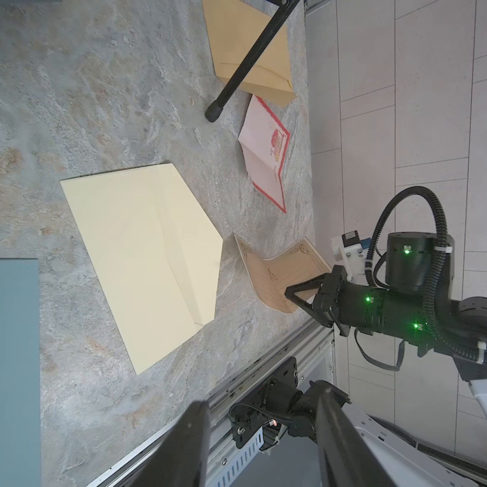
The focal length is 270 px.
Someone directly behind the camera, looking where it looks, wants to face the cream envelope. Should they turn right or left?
Left.
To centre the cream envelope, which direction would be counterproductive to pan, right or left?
Right.
